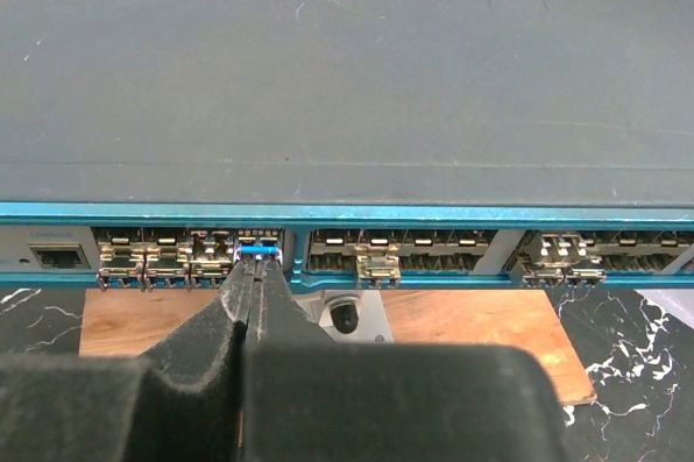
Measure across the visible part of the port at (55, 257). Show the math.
Real size: about 1.6 cm
Edges: (35, 257), (85, 257)
Apparent size = 85 - 35 = 50 px
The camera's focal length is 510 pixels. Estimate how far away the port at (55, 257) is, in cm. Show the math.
Distance = focal length * real size / apparent size = 510 * 1.6 / 50 = 16.3 cm
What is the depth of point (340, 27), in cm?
20.6
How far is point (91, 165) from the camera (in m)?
0.151
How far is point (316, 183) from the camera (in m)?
0.151
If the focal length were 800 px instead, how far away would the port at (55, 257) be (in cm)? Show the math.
Distance = focal length * real size / apparent size = 800 * 1.6 / 50 = 25.6 cm
